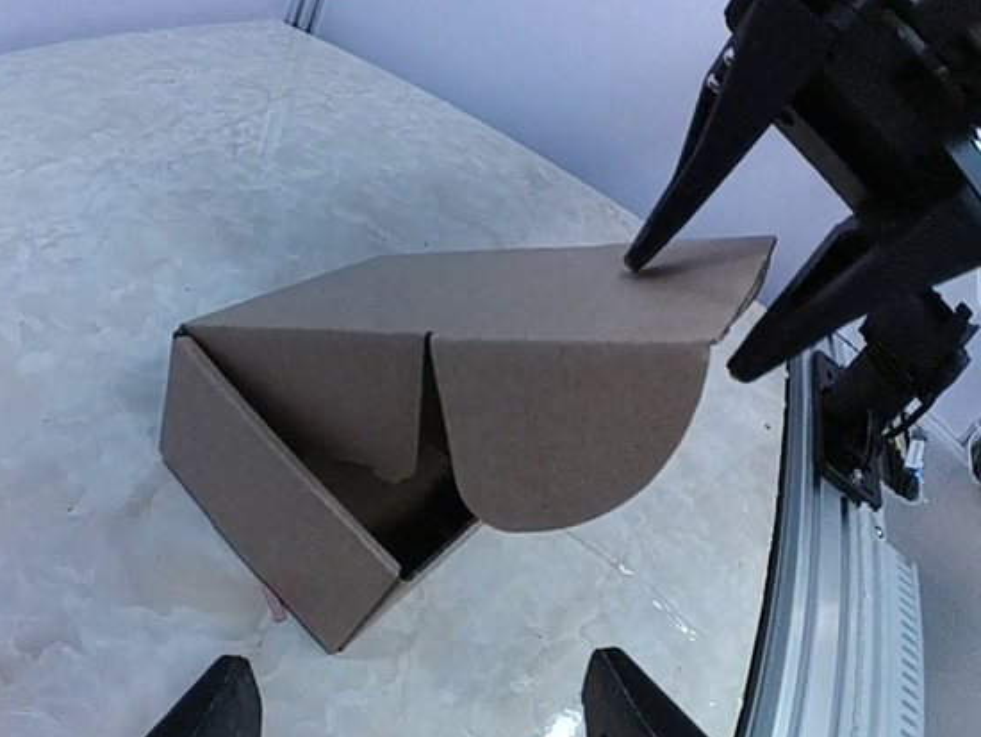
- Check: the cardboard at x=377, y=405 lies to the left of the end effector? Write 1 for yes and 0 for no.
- 1
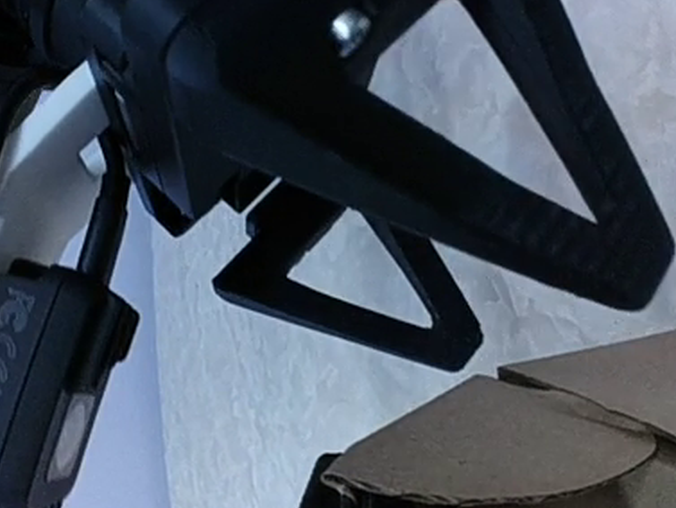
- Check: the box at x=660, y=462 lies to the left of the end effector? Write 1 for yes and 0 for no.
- 0
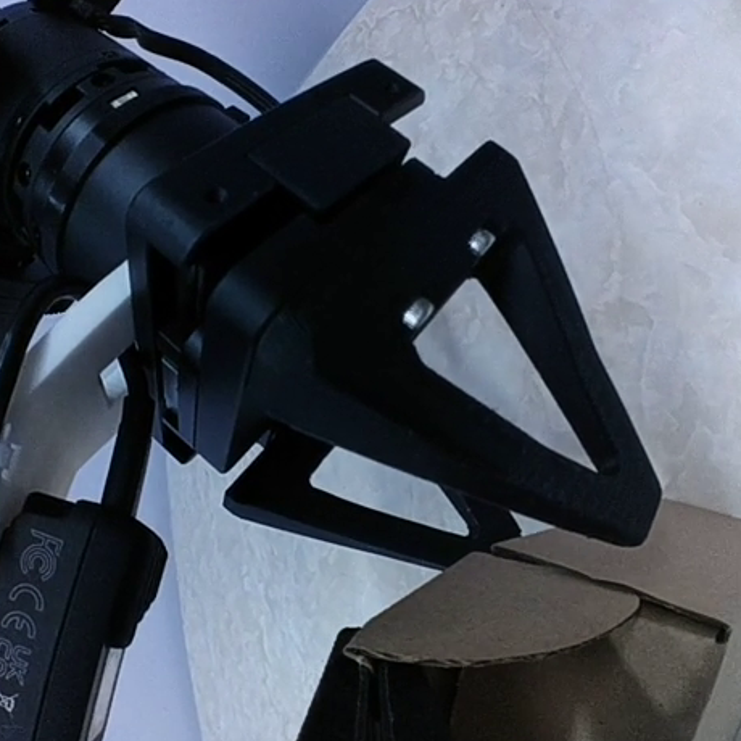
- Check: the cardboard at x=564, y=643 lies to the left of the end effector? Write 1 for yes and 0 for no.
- 0
